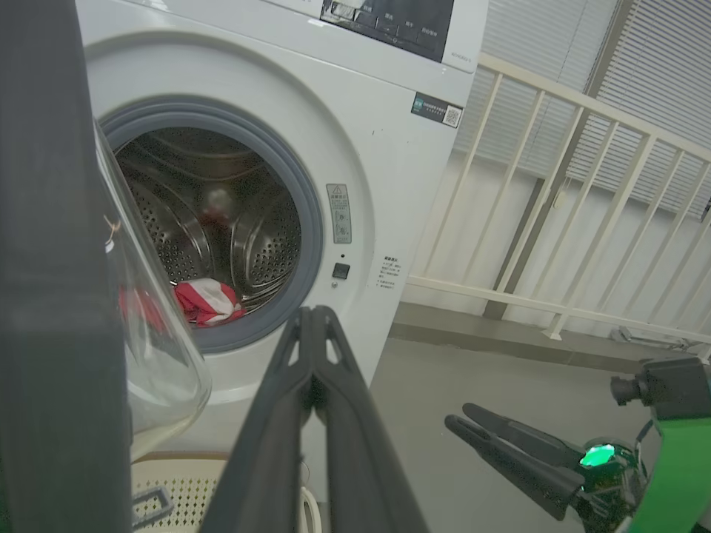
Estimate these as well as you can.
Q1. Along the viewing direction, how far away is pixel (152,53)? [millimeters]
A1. I'd say 372 mm.

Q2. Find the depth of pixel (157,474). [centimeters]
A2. I'd say 49.0 cm.

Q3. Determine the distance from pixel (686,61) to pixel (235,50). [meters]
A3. Estimated: 1.970 m.

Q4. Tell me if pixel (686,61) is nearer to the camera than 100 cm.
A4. no

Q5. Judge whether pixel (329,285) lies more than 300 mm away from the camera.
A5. yes

